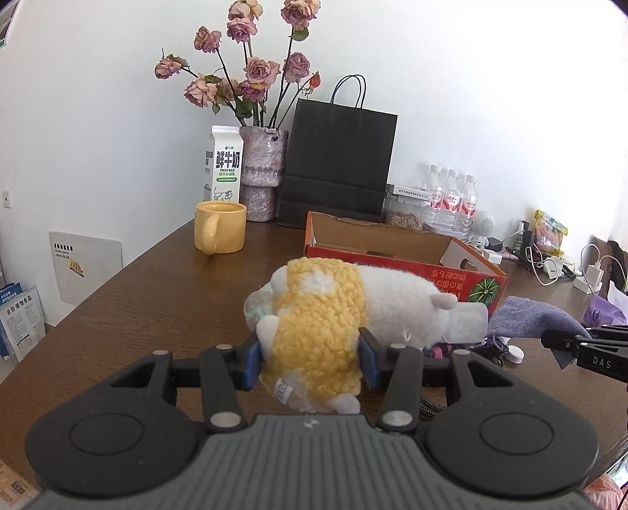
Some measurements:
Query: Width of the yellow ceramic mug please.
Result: about 3.6 inches
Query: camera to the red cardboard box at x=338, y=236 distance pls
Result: about 23.9 inches
